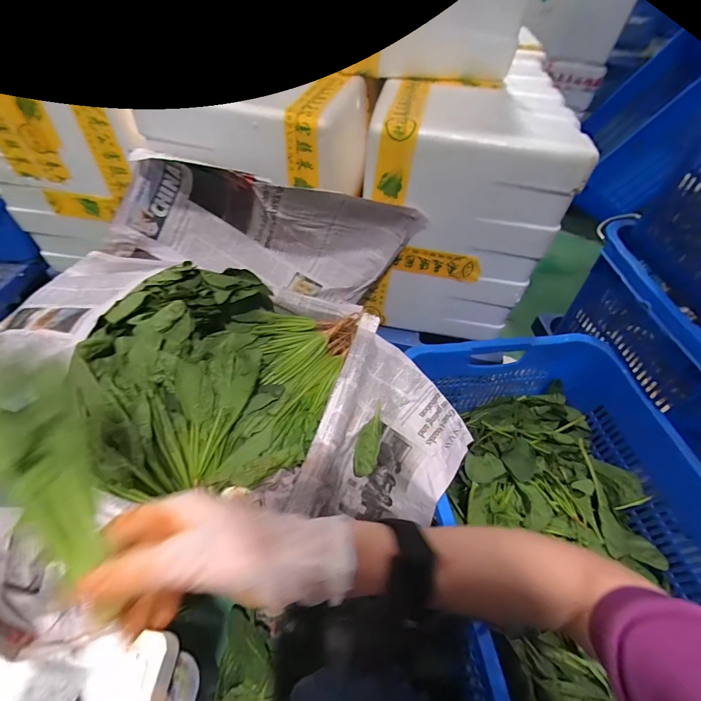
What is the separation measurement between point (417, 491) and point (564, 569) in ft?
0.828

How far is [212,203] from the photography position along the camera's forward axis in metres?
0.709

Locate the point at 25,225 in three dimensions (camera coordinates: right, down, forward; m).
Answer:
(-0.758, -0.291, 0.846)

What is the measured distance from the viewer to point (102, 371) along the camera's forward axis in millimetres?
506

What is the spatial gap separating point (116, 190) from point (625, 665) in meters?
0.963

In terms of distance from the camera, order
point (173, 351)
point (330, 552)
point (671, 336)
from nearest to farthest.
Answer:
1. point (330, 552)
2. point (173, 351)
3. point (671, 336)

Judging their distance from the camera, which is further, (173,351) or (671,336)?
(671,336)

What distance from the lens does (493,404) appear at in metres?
0.807

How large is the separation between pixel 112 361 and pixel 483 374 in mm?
648

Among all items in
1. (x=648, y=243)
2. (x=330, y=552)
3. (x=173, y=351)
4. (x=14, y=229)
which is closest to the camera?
(x=330, y=552)

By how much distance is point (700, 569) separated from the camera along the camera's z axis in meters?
0.558

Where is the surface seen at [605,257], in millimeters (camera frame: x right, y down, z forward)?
(477, -174, 680)

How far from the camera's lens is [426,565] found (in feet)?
0.791

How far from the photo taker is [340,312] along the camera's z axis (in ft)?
2.177

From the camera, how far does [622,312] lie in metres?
0.691

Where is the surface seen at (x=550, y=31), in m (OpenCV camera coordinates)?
(0.719, -1.150, 1.307)

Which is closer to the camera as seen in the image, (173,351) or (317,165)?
(173,351)

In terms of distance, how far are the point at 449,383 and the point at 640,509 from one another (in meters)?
0.390

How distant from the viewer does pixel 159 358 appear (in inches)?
19.25

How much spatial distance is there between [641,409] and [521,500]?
0.862ft

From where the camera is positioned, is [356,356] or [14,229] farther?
[14,229]

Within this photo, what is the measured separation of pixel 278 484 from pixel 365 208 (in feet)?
1.569

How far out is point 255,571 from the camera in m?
0.207
